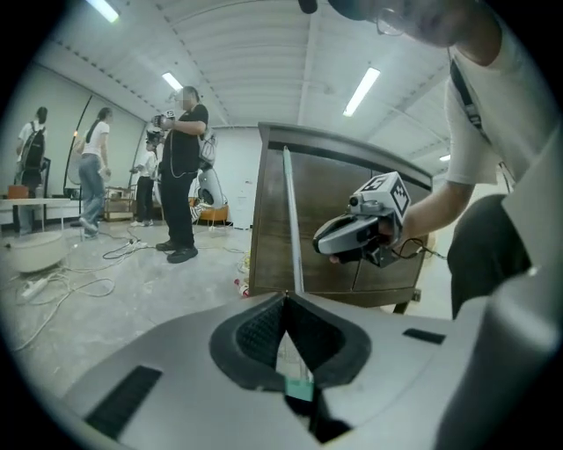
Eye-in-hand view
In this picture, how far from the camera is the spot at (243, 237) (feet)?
7.1 feet

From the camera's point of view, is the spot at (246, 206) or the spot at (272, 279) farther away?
the spot at (246, 206)

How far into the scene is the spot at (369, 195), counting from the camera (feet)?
0.6 feet

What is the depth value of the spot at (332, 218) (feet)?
1.4 feet

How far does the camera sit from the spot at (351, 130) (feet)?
9.6 feet

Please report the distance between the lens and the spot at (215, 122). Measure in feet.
9.7 feet

